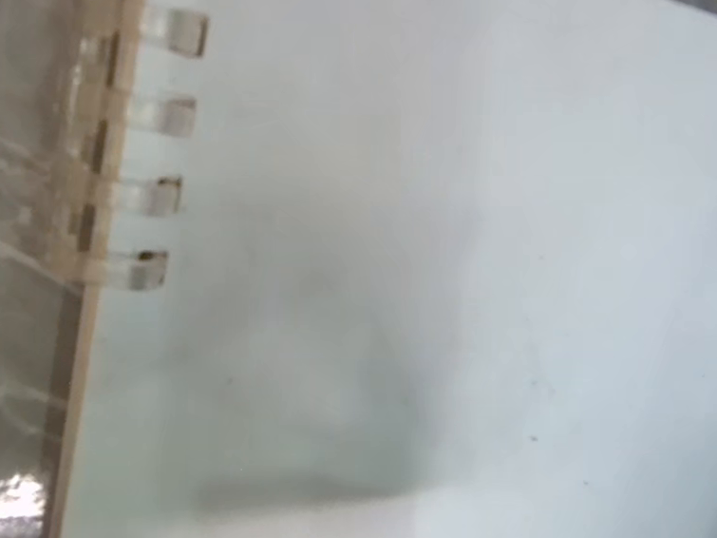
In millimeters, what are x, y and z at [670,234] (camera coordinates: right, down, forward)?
(55, -7, 138)

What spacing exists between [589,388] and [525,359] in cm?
1.7

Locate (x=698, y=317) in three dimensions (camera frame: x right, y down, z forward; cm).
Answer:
(6.4, 0.9, 14.8)

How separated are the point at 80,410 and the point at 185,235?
0.097 feet

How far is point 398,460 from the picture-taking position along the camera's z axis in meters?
0.121

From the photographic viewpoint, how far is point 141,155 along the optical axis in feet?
0.284

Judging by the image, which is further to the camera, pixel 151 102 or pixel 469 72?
pixel 469 72

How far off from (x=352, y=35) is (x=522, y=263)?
0.161ft

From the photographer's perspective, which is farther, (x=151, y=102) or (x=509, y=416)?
(x=509, y=416)

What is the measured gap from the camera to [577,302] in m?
0.131

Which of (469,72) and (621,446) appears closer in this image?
(469,72)

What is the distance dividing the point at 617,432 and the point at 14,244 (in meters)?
0.120

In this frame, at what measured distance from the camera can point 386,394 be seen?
0.380 feet

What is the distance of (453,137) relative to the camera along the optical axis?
0.362 feet

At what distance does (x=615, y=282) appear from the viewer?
13.4 centimetres

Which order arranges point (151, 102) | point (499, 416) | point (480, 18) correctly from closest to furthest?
point (151, 102), point (480, 18), point (499, 416)

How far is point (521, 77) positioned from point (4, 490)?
104 millimetres

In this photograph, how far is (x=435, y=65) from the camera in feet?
0.349

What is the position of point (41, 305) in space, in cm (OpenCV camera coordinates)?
(-4.6, 0.5, 8.5)

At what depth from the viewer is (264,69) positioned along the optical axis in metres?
0.093

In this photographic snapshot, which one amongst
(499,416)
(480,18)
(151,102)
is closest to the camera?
(151,102)

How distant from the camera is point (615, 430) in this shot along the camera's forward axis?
0.474 feet
